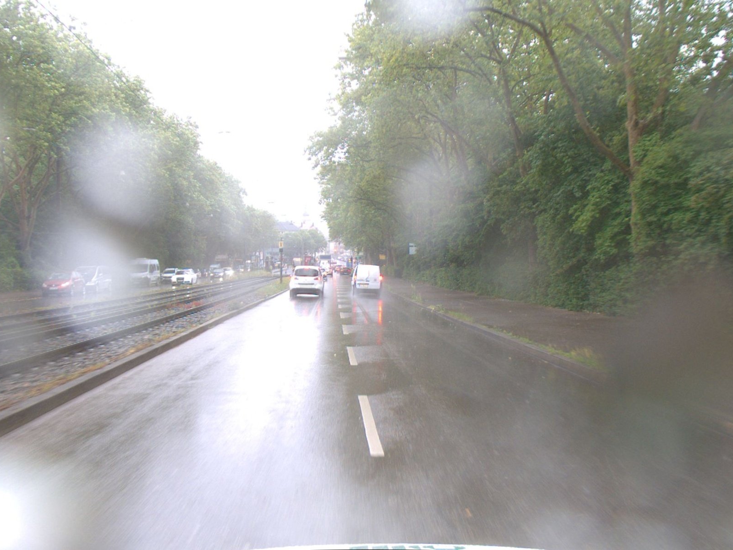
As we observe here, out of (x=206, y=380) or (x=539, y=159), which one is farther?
(x=539, y=159)

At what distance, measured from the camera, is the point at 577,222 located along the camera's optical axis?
865 inches

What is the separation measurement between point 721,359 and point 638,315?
8507mm

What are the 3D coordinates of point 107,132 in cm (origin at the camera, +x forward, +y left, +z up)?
(4717, 1653, 866)

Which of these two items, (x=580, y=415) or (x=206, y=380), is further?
(x=206, y=380)

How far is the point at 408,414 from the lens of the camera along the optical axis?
26.4 feet

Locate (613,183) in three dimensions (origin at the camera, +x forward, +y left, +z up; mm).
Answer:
(22128, -7392, 2625)

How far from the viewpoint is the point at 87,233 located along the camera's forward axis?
6391 centimetres

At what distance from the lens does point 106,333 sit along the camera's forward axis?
17.5m

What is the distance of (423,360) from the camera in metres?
13.0

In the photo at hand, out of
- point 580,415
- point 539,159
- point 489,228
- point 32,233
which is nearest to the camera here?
point 580,415

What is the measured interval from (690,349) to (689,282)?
16.0 feet

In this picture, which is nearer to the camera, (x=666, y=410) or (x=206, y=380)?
(x=666, y=410)

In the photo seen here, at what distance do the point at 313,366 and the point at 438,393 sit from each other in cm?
287

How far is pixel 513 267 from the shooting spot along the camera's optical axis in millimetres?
34530

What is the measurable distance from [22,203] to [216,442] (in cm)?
5836

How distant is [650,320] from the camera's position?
19.3 m

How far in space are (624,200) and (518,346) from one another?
27.9 ft

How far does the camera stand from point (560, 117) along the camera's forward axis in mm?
23390

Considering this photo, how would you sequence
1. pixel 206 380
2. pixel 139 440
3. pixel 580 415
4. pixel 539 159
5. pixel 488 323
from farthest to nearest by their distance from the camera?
pixel 539 159
pixel 488 323
pixel 206 380
pixel 580 415
pixel 139 440

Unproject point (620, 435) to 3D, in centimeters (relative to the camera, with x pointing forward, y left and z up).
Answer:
(714, -246, -148)

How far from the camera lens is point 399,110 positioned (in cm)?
3522

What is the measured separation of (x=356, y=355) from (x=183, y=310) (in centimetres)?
1378
